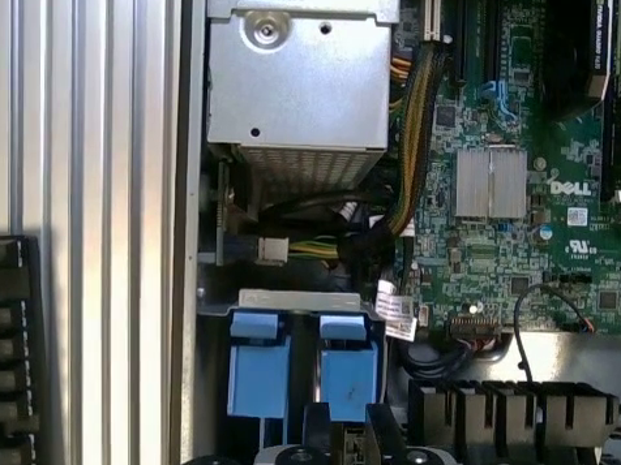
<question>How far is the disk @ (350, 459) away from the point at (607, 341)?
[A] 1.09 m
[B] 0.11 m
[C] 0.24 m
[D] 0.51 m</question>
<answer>C</answer>
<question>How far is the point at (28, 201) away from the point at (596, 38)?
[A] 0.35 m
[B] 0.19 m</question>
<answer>A</answer>
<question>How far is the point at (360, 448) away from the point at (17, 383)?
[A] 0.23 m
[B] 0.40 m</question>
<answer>A</answer>
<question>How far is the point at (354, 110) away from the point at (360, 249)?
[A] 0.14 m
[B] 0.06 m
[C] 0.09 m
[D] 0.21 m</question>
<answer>C</answer>
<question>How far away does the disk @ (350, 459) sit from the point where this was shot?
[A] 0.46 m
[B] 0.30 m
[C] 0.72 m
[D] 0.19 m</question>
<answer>D</answer>
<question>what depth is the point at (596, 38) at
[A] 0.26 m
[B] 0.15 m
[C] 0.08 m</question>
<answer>A</answer>
